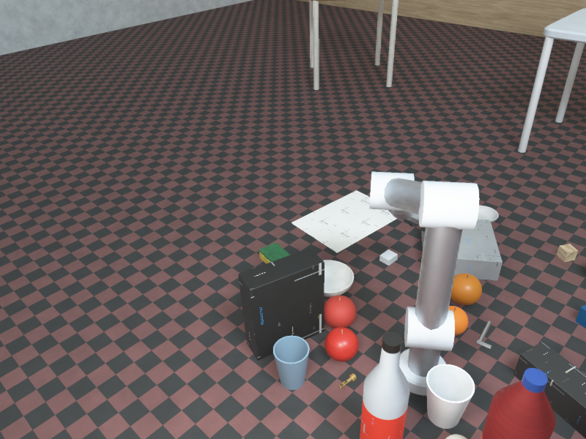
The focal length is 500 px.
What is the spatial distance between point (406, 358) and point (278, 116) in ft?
4.892

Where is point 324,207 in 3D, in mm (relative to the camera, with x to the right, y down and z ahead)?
(105, -40, 1642)

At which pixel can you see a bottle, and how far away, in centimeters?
(385, 394), 79.6 centimeters

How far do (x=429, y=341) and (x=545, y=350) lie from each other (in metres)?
0.274

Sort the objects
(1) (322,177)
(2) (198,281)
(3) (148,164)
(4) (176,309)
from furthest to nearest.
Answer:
(3) (148,164)
(1) (322,177)
(2) (198,281)
(4) (176,309)

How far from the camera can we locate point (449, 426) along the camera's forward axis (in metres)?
0.961

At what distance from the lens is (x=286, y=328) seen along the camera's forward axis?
3.651 feet

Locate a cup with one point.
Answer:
[449, 389]

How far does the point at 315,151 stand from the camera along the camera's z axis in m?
1.993

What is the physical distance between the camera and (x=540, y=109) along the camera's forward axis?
7.463ft

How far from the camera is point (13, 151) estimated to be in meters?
2.078

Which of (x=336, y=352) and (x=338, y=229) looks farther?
(x=338, y=229)

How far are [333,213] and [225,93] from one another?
126.3 cm

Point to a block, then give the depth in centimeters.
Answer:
(388,257), 137.8 centimeters

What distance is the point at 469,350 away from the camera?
112.5cm

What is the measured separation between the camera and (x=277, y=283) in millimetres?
1029

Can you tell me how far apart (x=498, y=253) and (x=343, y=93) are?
145.5cm

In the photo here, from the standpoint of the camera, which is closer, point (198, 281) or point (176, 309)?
point (176, 309)

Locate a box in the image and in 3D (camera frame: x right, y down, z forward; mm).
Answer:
(283, 301), at (-21, 175, 1064)

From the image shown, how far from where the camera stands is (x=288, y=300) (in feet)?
3.512

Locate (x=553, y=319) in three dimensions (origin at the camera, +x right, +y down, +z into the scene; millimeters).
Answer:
(627, 241, 1195)
